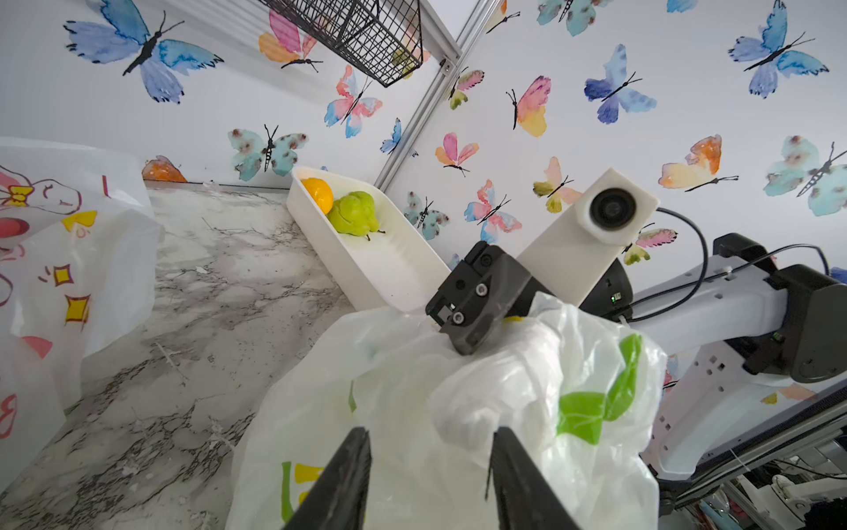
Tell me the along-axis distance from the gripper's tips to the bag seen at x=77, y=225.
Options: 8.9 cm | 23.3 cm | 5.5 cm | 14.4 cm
14.4 cm

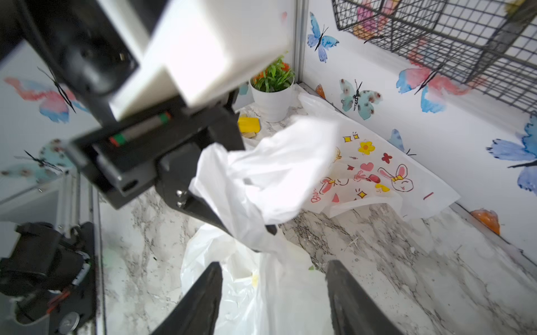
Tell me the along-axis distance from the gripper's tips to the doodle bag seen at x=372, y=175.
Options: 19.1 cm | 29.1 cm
29.1 cm

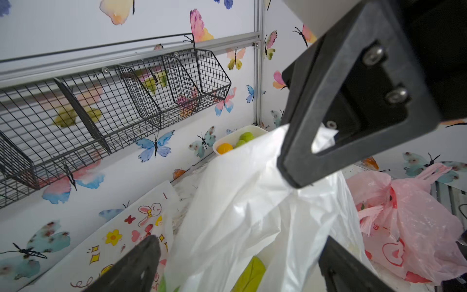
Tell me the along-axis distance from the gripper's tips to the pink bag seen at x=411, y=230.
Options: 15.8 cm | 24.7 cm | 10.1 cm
15.8 cm

